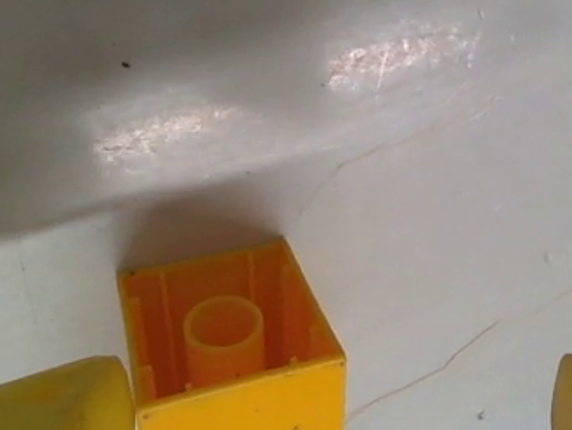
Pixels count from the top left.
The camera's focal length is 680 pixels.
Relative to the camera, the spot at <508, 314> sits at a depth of 164mm.
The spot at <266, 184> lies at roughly 123mm from the camera.
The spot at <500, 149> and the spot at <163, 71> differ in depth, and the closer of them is the spot at <163, 71>.
